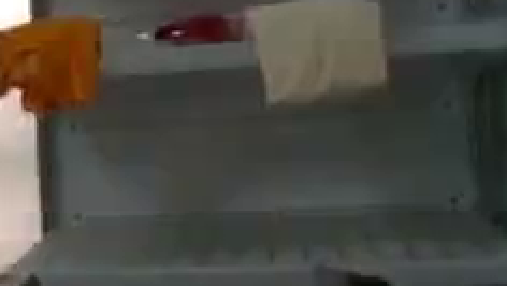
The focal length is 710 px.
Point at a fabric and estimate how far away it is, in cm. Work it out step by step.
Position in the image: (319, 35)
Edges: (259, 59), (383, 36)
Apparent size = √((383 − 259)² + (59 − 36)²) = 126 px
Actual size ≈ 19.1 cm
Distance from the camera = focal length × actual size ÷ apparent size = 710 × 19.1 ÷ 126 = 107.6 cm
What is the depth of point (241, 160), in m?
1.497
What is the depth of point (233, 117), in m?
1.490
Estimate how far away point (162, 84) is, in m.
1.507
